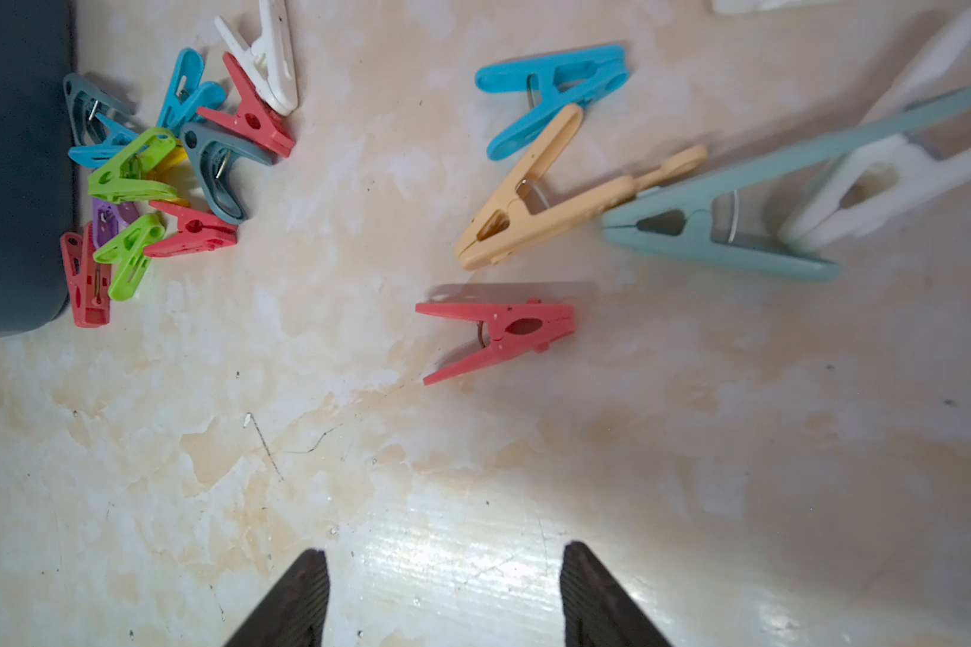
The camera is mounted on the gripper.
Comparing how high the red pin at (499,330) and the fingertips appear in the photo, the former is higher.
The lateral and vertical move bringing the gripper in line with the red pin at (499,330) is 2 cm to the right and 3 cm up.
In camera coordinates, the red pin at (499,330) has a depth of 14 cm.
